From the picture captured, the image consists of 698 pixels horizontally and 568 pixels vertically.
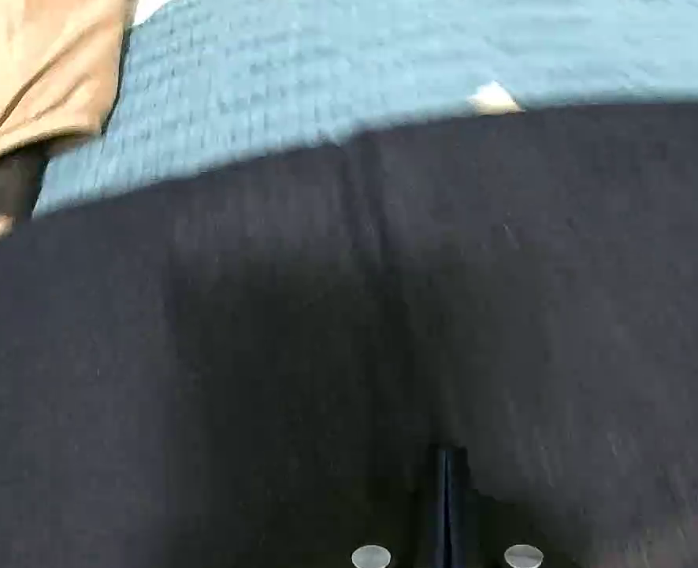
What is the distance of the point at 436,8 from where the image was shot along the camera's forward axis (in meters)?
0.233

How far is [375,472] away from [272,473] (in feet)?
0.124

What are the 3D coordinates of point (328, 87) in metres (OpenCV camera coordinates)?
(-0.013, -0.095, 0.224)

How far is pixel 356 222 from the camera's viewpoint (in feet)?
0.623

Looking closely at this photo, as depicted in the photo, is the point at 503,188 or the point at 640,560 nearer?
the point at 640,560

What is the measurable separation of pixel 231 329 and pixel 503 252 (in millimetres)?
109

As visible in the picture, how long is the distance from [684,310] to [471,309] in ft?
0.299

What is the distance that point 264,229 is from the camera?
0.194 m

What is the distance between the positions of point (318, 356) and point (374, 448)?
3.9 centimetres

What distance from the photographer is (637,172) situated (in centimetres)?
18.1

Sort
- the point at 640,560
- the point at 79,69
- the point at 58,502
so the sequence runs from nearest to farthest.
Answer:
the point at 640,560 → the point at 58,502 → the point at 79,69

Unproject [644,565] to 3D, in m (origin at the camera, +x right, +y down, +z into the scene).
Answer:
(0.106, 0.104, 0.132)

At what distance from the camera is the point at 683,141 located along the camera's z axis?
182 millimetres

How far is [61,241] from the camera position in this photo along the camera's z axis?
20.5 centimetres

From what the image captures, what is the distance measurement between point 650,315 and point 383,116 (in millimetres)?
145

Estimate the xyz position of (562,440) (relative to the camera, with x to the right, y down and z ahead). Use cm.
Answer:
(7.5, 5.6, 15.5)

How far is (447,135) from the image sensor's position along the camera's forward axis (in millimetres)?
194

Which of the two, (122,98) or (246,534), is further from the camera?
(122,98)

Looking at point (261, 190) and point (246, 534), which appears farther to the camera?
point (261, 190)

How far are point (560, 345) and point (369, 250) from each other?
0.266ft

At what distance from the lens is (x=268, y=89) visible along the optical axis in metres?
0.229

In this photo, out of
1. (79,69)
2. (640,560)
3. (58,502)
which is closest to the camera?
(640,560)

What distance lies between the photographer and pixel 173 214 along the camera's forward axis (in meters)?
0.200
